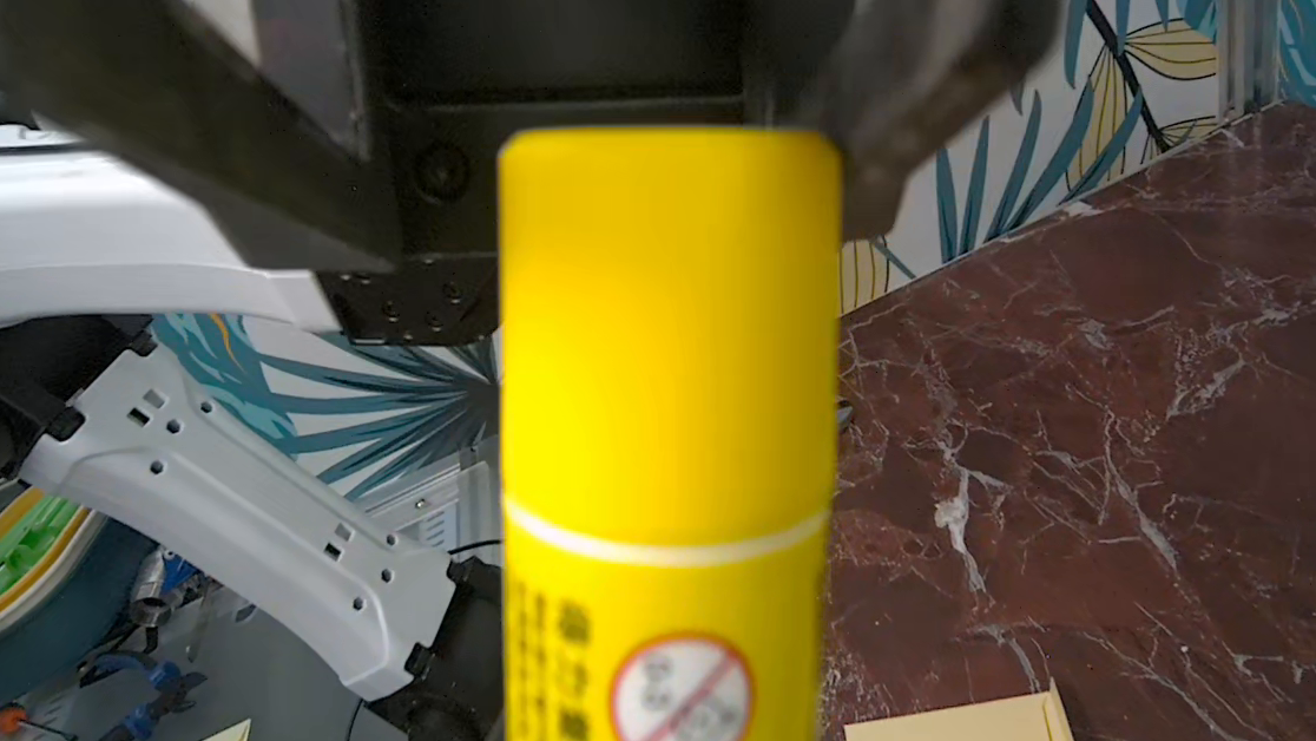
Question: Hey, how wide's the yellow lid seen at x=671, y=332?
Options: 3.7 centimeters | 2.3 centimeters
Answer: 2.3 centimeters

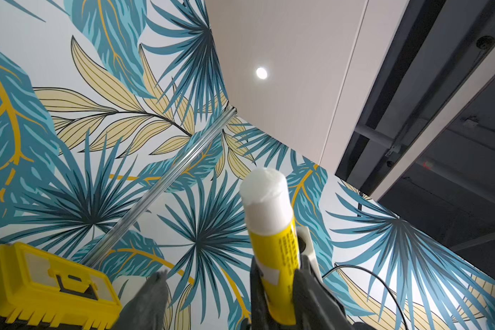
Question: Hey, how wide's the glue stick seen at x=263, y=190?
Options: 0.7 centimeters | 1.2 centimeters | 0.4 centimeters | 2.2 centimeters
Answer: 2.2 centimeters

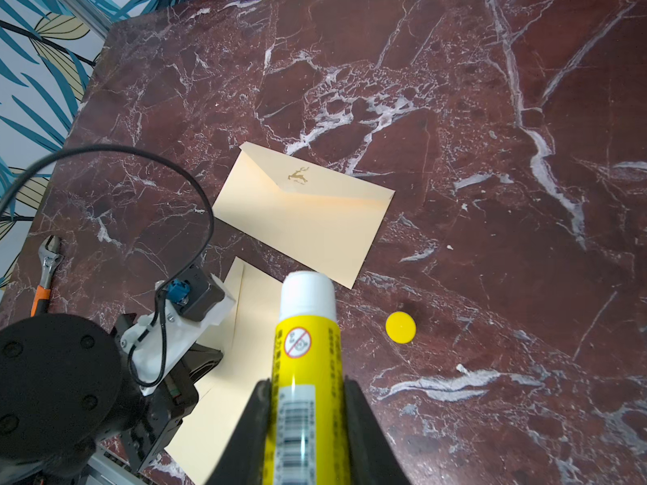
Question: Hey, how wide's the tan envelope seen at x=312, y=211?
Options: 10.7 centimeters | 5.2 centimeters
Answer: 10.7 centimeters

